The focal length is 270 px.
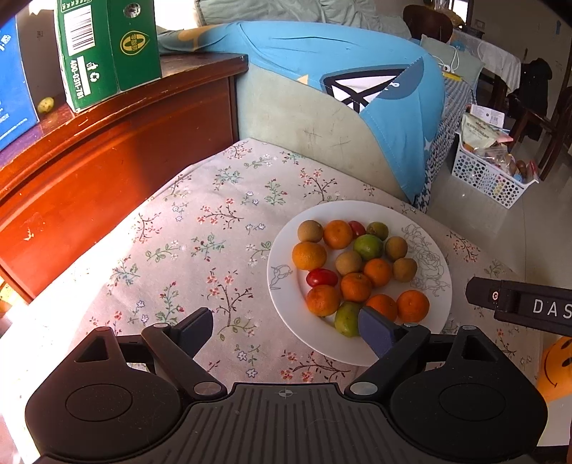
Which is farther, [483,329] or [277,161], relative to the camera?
[277,161]

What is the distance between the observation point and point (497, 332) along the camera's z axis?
0.752 ft

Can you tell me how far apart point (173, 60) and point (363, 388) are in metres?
0.53

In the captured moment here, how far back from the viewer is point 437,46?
1.12 meters

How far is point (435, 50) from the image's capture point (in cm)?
113.8

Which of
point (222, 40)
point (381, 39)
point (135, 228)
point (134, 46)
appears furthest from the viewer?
point (222, 40)

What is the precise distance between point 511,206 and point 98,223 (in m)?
1.49

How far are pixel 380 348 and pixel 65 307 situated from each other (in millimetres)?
336

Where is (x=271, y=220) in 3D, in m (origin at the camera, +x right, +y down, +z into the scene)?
(-0.019, -0.032, 0.330)

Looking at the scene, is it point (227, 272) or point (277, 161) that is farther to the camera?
point (277, 161)

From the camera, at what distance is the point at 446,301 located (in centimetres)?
24.3

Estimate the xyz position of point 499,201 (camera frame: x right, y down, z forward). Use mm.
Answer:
(976, -205, 922)

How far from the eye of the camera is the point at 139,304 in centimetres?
25.1

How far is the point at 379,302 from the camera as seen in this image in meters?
0.23

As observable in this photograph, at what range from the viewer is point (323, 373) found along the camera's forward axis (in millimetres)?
216

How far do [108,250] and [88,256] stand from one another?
0.114 feet

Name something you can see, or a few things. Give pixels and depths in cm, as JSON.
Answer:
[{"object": "plate", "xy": [434, 250], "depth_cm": 28.4}, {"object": "floral-cloth bench", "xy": [200, 228], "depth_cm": 32.3}]

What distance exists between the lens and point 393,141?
30.2 cm
